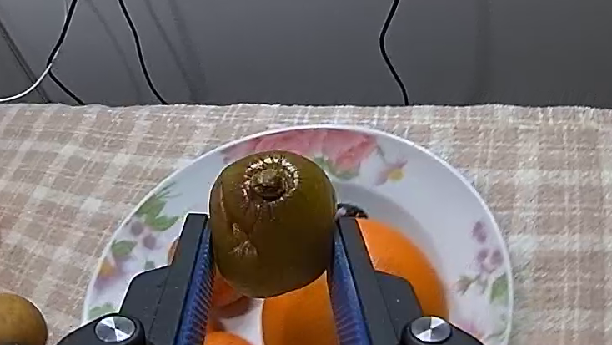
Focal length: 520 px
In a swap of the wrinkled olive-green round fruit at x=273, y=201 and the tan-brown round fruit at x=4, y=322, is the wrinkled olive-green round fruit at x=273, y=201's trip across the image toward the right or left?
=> left
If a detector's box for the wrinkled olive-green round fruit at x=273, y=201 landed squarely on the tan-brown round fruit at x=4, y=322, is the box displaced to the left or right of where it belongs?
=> left
